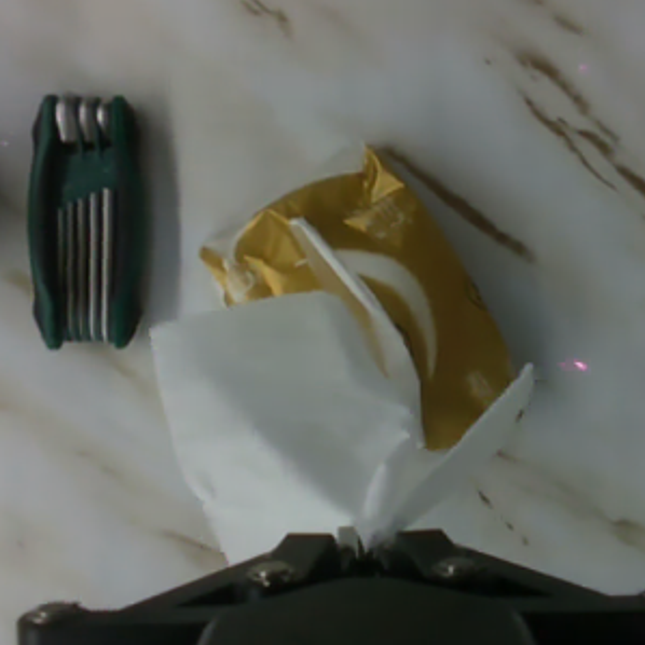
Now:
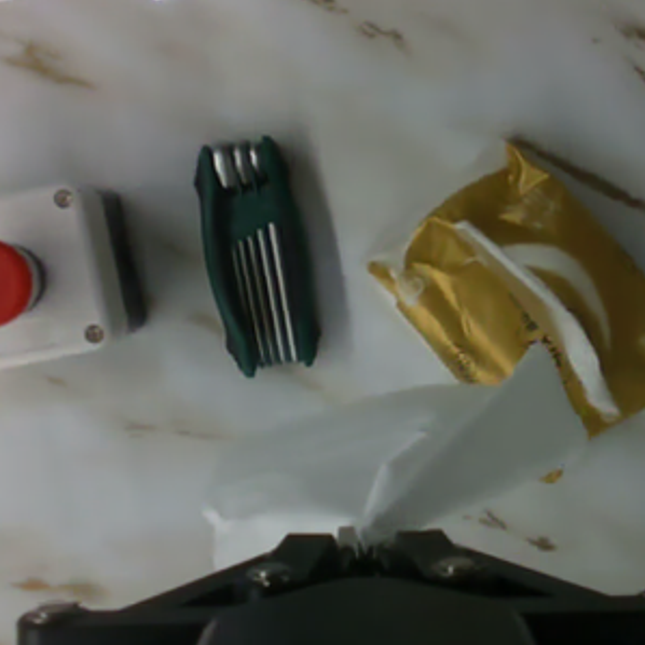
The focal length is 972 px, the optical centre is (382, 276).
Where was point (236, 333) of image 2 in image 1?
[45, 299]
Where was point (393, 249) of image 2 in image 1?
[226, 237]
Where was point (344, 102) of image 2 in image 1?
[213, 77]
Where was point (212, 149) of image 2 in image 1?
[57, 99]
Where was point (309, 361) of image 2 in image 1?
[122, 343]
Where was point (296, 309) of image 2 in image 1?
[117, 285]
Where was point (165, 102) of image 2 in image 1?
[22, 42]
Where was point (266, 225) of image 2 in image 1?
[101, 190]
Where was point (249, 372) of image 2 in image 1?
[52, 343]
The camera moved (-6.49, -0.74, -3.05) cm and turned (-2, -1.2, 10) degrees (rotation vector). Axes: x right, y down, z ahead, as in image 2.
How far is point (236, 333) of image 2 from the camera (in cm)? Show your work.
Match in image 1: (45, 299)
Lens distortion: small
With the camera's turn undone = (45, 299) rotated by (2, 1.2, -10) degrees = (74, 321)
Parallax in x = 74 - 236 = -162 px
Pixels from centre = 74 - 382 = -308 px
Depth = (focal length × move right - pixels from centre × move ahead) / parallax = (972 × (-6.49) - (-308) × (-3.05)) / (-162) = (-6308.28 - 939.4) / (-162) = -7247.68 / (-162) = 44.7 cm
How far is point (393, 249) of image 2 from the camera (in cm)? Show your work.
Match in image 1: (226, 237)
Lens distortion: small
With the camera's turn undone = (226, 237) rotated by (2, 1.2, -10) degrees = (239, 229)
Parallax in x = 239 - 393 = -154 px
Pixels from centre = 239 - 382 = -143 px
Depth = (focal length × move right - pixels from centre × move ahead) / parallax = (972 × (-6.49) - (-143) × (-3.05)) / (-154) = (-6308.28 - 436.15) / (-154) = -6744.43 / (-154) = 43.8 cm
